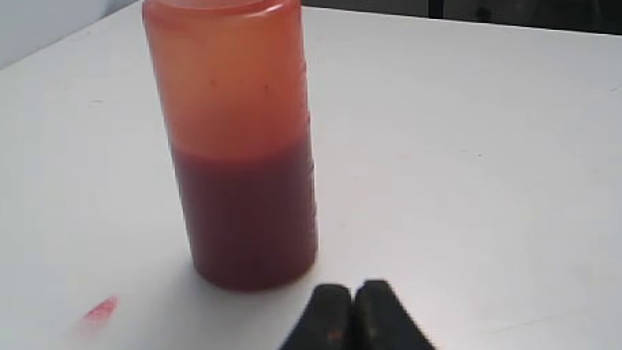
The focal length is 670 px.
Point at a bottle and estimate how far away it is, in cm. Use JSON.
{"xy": [222, 12], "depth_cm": 26.1}
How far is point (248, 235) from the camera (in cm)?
32.7
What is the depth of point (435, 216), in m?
0.400
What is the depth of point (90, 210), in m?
0.416
